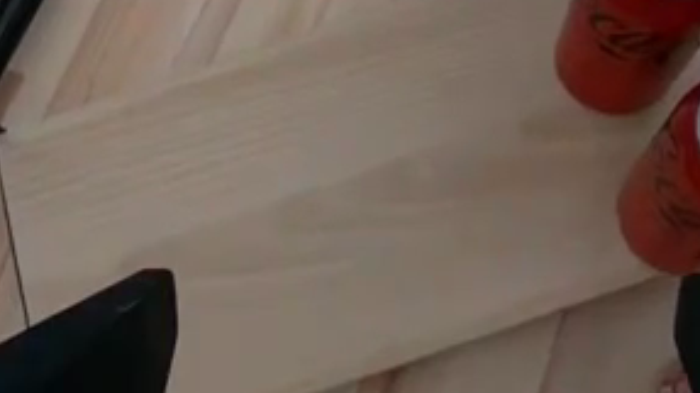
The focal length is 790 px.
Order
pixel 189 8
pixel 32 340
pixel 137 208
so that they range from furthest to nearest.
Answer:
pixel 189 8 → pixel 137 208 → pixel 32 340

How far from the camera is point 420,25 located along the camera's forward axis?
1.485ft

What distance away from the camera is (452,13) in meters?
0.453

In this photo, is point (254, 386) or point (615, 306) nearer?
point (254, 386)

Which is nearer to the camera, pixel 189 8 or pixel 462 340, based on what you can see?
pixel 462 340

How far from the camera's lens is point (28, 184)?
0.448 metres

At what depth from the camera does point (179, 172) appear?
1.450ft

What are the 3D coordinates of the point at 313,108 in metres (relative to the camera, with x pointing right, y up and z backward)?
(-0.020, 0.050, -0.445)

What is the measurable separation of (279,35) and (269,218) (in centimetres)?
14.0

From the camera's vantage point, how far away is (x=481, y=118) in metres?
0.434

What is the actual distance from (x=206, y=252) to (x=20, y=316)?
132 mm

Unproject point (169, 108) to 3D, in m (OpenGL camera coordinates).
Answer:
(-0.103, 0.051, -0.453)

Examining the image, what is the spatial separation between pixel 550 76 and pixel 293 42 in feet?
0.482

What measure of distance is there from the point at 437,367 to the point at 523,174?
11.7 centimetres

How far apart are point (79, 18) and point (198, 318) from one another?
0.770ft

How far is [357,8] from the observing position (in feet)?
1.666

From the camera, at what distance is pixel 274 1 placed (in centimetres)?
51.5

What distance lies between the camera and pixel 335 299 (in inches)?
16.32

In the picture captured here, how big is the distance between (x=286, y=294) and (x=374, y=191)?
72 mm

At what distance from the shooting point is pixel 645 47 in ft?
1.134

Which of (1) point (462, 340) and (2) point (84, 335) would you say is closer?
(2) point (84, 335)

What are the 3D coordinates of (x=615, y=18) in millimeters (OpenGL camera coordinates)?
(116, 78, -339)

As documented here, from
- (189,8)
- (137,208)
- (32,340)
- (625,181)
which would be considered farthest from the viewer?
(189,8)
